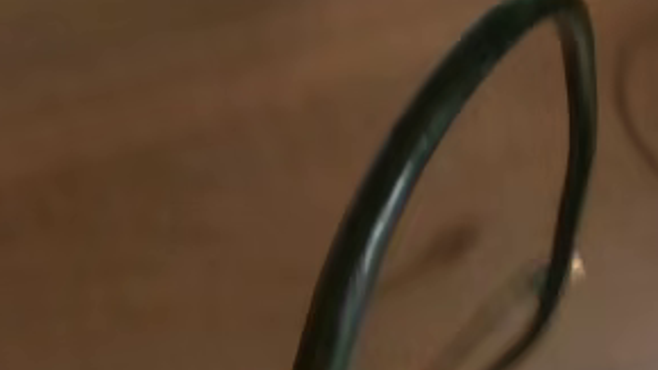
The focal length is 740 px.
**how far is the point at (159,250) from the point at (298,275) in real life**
8.9 cm

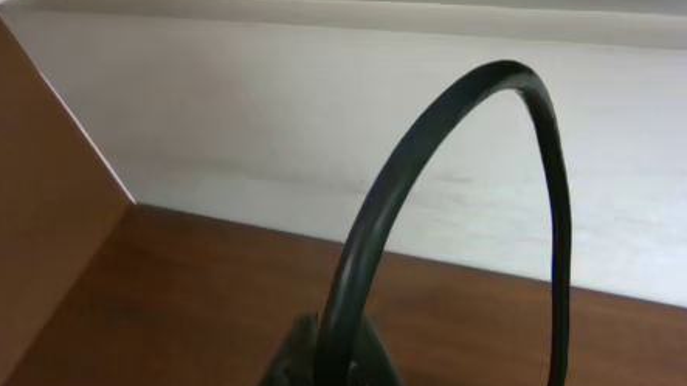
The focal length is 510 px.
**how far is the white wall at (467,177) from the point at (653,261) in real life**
23.4 cm

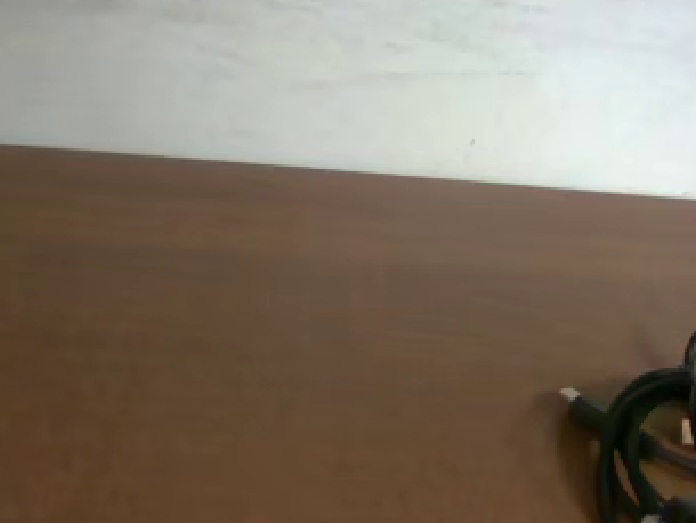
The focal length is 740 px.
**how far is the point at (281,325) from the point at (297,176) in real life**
21.1 cm

